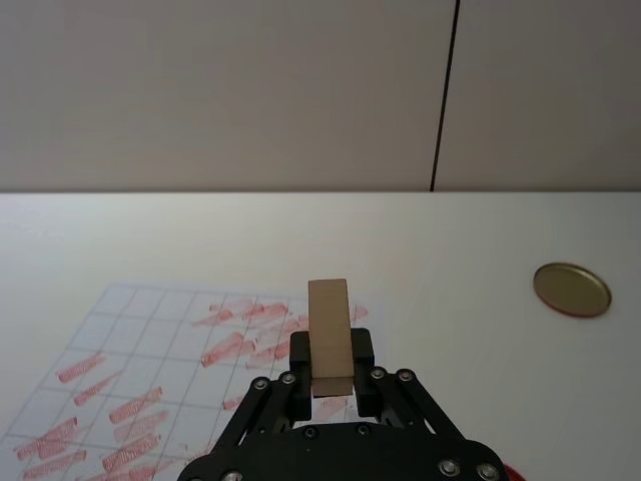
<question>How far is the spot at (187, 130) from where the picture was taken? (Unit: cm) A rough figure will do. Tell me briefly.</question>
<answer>Roughly 50 cm.</answer>
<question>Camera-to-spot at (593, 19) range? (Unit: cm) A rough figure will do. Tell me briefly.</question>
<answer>Somewhere near 38 cm.</answer>
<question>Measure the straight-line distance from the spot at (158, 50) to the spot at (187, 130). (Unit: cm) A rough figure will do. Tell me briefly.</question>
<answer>About 10 cm apart.</answer>
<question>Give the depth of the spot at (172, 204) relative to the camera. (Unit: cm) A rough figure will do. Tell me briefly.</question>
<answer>Looks like 51 cm.</answer>
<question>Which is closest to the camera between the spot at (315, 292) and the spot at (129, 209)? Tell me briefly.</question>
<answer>The closer one is the spot at (315, 292).</answer>
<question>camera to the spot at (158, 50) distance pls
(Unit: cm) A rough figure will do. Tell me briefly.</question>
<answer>44 cm from the camera.</answer>
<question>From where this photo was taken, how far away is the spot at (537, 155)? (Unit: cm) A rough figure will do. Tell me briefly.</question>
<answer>It's 47 cm away.</answer>
